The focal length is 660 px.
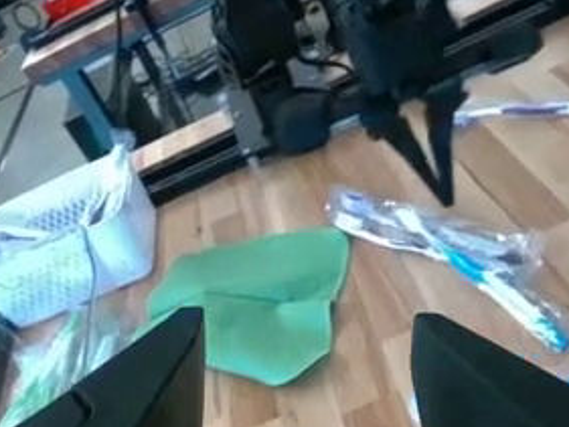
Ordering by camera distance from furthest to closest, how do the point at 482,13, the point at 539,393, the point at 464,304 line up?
the point at 482,13 > the point at 464,304 > the point at 539,393

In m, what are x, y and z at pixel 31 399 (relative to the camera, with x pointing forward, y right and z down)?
(0.554, -0.221, 0.162)

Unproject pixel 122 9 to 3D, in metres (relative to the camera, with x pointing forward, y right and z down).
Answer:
(1.652, -0.411, -0.515)

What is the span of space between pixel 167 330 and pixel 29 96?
4598mm

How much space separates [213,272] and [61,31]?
1.309m

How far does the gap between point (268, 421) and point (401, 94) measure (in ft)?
0.827

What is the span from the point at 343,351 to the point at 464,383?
42.3cm

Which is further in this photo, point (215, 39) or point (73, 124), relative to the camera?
point (73, 124)

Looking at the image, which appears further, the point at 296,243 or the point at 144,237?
the point at 144,237

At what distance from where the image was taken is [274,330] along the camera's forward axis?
533mm

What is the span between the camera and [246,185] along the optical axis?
751 mm

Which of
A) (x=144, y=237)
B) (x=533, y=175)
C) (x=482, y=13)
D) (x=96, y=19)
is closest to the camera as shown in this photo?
(x=533, y=175)

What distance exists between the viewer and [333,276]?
1.858 ft

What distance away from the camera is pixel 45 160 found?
333.0cm

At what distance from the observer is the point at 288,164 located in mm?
747

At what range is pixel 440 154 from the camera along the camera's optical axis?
467 millimetres

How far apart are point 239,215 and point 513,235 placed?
293 millimetres

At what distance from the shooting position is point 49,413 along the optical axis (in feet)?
0.224

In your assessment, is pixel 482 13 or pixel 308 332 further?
pixel 482 13

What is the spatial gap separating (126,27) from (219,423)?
4.469ft

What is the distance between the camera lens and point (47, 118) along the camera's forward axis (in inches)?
150.59

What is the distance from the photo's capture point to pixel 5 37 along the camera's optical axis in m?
5.397

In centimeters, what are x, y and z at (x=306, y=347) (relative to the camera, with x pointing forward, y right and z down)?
(50.9, 1.7, 10.4)
